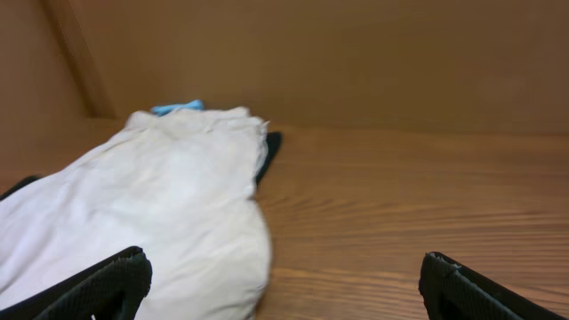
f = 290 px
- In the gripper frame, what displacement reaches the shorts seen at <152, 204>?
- The gripper should go 15.4 centimetres to the left, 12.0 centimetres down and 20.6 centimetres forward.
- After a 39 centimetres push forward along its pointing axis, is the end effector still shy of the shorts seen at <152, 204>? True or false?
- False
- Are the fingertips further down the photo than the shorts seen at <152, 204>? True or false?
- True.
